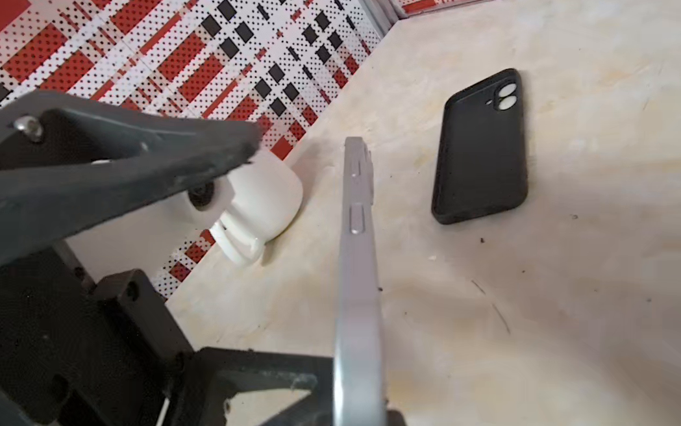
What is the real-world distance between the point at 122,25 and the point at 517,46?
453 millimetres

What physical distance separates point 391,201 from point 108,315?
26.9cm

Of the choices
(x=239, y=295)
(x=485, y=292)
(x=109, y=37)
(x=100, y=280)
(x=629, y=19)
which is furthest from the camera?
(x=109, y=37)

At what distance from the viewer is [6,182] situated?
0.327 ft

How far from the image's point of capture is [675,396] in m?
0.19

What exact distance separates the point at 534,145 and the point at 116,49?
0.48 meters

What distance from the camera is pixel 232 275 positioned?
48.8 centimetres

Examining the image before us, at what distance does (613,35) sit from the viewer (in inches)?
13.70

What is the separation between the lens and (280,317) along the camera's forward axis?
15.48 inches

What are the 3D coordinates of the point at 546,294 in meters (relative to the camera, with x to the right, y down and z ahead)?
(0.121, 0.044, 0.252)

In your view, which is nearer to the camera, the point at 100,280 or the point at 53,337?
the point at 53,337

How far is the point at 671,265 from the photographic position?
219 mm

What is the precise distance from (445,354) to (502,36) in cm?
33.1

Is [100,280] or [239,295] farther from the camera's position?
[239,295]

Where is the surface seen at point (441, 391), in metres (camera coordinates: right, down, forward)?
(0.060, 0.098, 0.257)

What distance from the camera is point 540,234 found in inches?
10.98

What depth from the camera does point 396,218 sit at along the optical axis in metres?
0.38
